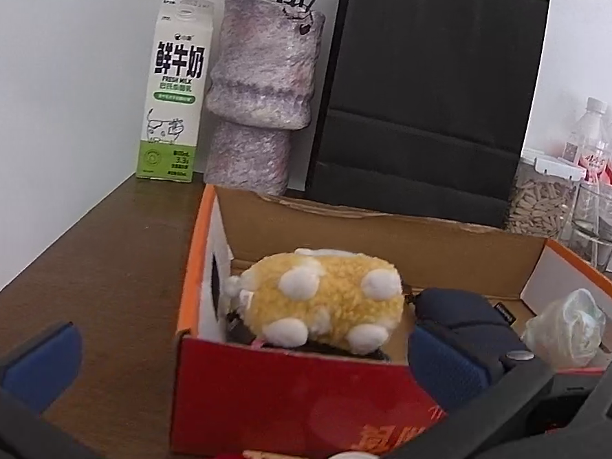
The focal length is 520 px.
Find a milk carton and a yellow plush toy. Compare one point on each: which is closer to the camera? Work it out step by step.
Milk carton: at (179, 59), depth ≈ 61.0 cm
Yellow plush toy: at (335, 298), depth ≈ 29.0 cm
Compare the depths: 29.0 < 61.0
Closer: yellow plush toy
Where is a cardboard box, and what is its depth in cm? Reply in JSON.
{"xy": [240, 398], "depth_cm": 21.0}
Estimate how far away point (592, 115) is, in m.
0.626
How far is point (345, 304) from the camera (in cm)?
29.1
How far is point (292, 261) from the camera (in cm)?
29.1
